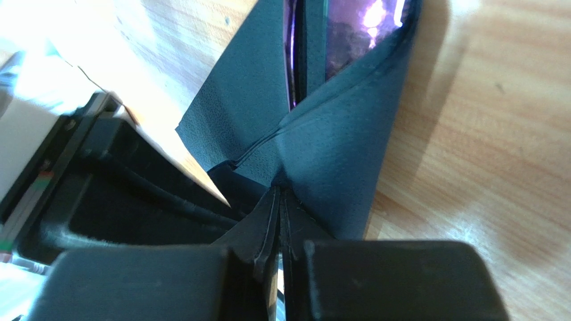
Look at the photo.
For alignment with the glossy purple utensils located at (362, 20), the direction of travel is right.
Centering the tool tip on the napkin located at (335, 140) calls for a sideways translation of 1.8 cm to the right.
